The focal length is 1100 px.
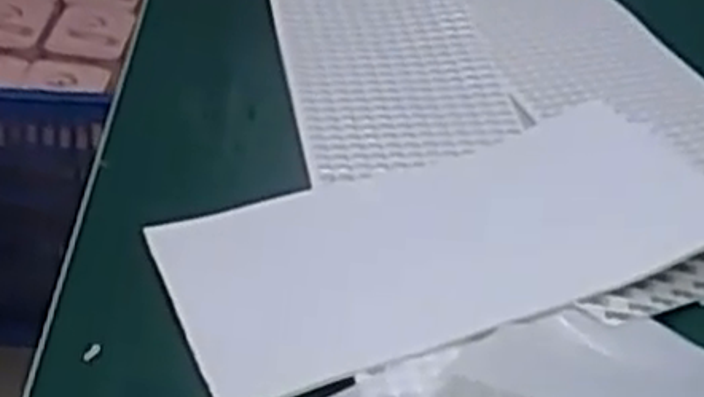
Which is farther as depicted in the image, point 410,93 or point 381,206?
point 410,93

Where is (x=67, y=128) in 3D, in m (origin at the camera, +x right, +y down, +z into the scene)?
(-0.309, -0.076, 1.224)

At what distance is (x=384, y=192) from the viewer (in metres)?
0.56

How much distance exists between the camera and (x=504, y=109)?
611mm

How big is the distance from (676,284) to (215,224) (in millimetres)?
215

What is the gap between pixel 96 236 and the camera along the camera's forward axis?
515mm

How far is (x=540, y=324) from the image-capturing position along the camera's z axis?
1.537ft

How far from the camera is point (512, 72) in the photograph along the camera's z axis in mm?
644

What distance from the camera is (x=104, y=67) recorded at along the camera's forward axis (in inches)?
51.61

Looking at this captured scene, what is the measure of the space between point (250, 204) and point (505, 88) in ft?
0.59

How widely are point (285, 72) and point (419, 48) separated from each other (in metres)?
0.09

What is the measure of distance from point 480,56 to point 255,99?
14.2 cm

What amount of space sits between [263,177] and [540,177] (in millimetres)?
138

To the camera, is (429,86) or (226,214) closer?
(226,214)

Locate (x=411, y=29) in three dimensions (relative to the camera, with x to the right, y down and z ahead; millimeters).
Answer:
(37, -104, 691)

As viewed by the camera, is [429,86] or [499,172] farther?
[429,86]

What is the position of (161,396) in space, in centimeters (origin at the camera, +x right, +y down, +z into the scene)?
(-7.6, 7.9, 44.2)

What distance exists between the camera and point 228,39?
69.2 cm

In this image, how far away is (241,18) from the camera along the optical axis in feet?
2.33

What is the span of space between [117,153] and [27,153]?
0.72 metres

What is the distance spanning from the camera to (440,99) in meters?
0.62
